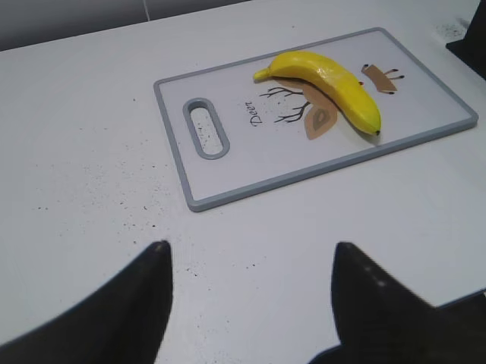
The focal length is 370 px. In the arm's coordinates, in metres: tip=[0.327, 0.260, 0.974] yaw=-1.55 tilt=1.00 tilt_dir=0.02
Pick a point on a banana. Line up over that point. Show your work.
Banana: at (311, 67)
Where the gripper would land: below the image
Offset right in the image ≈ 0.082 m
Offset up in the image ≈ 0.349 m
Image right, in the arm's axes = (cos(yaw), sin(yaw)) = (cos(-1.55), sin(-1.55)) = (0.021, -1.000)
Image up, in the arm's axes = (-sin(yaw), cos(yaw)) = (1.000, 0.021)
Move = offset right × image right + offset up × image up = 0.082 × (0.021, -1.000) + 0.349 × (1.000, 0.021) = (0.351, -0.075) m
Goal = tip + move = (0.327, 0.260) + (0.351, -0.075) = (0.678, 0.185) m
Length of the move = √(0.351² + (-0.075)²) = 0.359 m
Lined up before moving (within 0.02 m)? 0.359 ≥ 0.02, so no
